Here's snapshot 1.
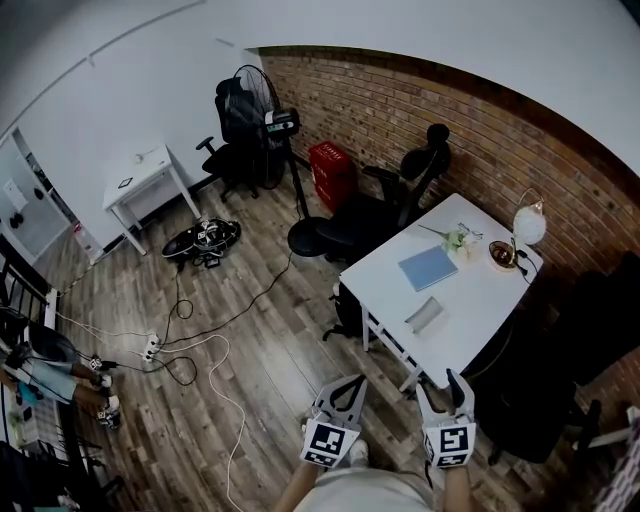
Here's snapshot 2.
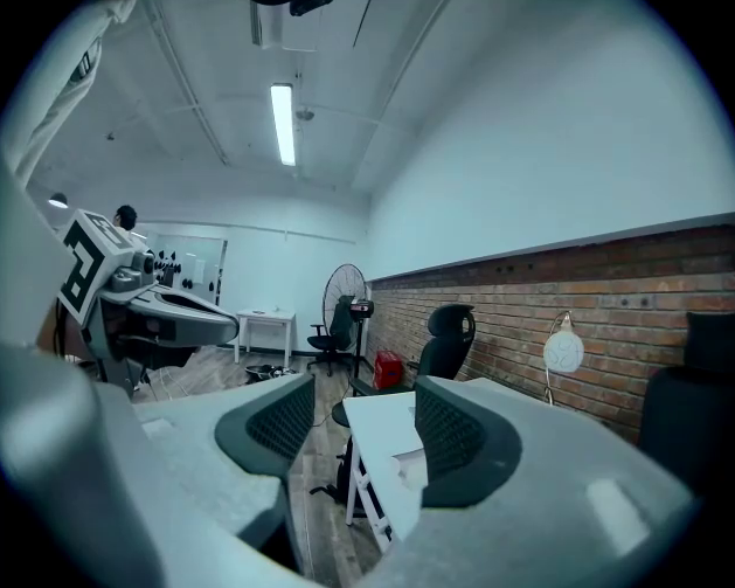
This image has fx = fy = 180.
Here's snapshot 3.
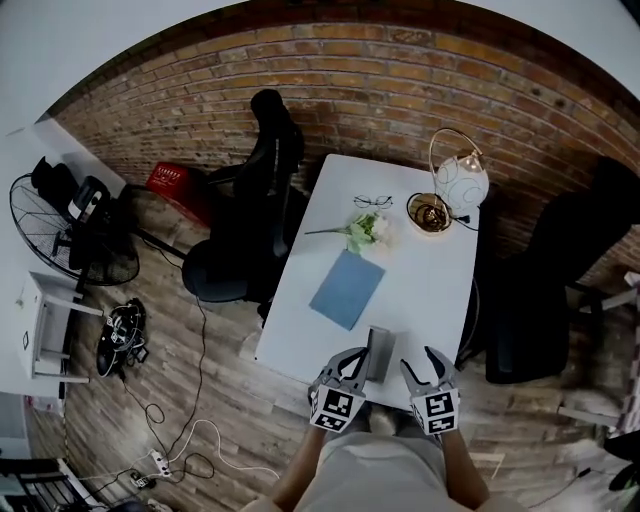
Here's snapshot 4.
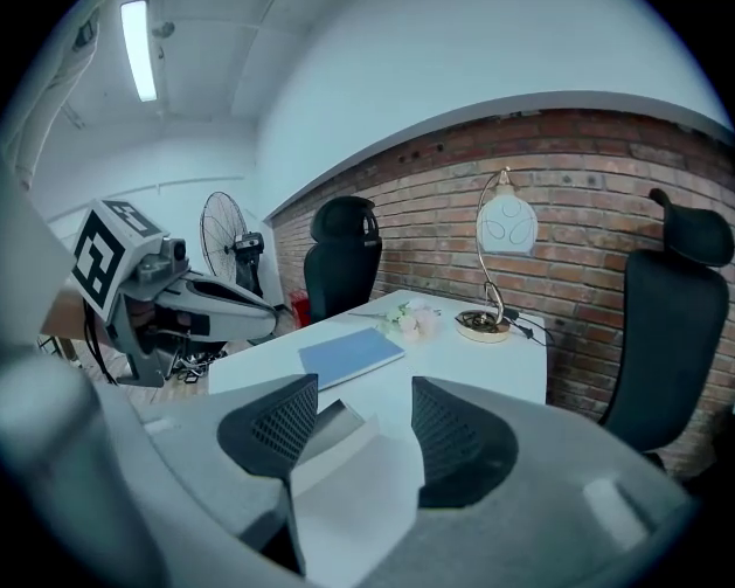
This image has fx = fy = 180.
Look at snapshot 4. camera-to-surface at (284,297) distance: 2.64 metres.
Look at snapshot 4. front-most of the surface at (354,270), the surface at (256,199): The surface at (354,270).
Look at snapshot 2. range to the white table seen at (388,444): 0.42 metres.
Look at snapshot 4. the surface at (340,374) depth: 0.33 metres.
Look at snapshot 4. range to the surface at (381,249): 0.86 metres.
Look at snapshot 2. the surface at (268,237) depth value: 2.74 metres.
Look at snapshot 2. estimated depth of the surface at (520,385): 0.68 metres.
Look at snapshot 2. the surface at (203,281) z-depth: 2.94 metres.
